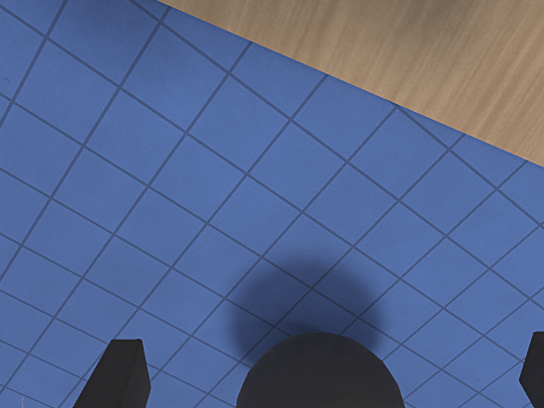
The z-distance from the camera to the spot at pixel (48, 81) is 13.8 centimetres.
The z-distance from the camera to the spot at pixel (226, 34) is 13.1 centimetres.
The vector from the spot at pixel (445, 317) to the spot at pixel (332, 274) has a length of 4.7 centimetres.
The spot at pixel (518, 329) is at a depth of 17.9 centimetres.
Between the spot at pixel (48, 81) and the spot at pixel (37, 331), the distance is 9.4 centimetres.
